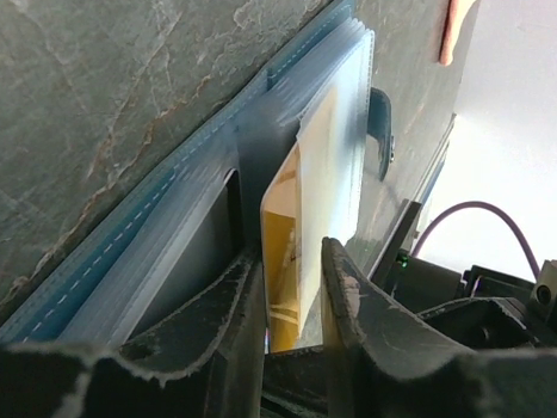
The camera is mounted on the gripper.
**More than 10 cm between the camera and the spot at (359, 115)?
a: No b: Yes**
b

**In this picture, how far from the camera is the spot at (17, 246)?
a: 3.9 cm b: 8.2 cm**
b

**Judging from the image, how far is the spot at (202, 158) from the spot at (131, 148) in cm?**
1.9 cm.

